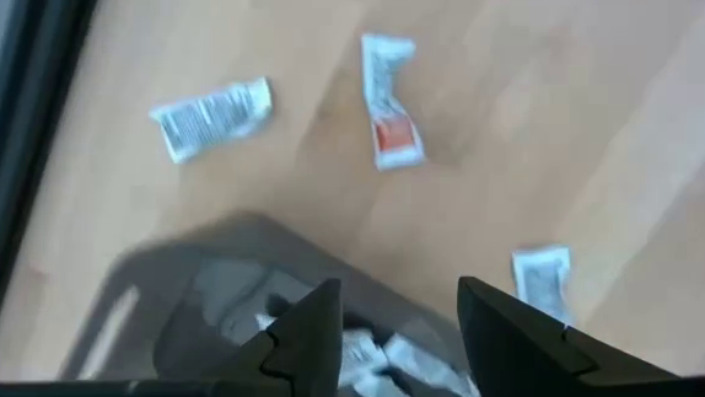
Sweeping your gaze up the frame from its lower edge, which would you notice first, the white printed packet @ (542, 266) or the small white packet @ (203, 121)?
The white printed packet.
Suppose the white printed packet @ (542, 266) stays put and the small white packet @ (203, 121) is blown toward it. Would the small white packet @ (203, 121) drift to the right in the photo?
Yes.
Trading the positions of the small white packet @ (203, 121) and the white printed packet @ (542, 266), which of them, the small white packet @ (203, 121) or the white printed packet @ (542, 266), moves to the left?
The white printed packet.
Cutting away the image from the bottom up, is the white printed packet @ (542, 266) gone before the small white packet @ (203, 121)?
Yes.
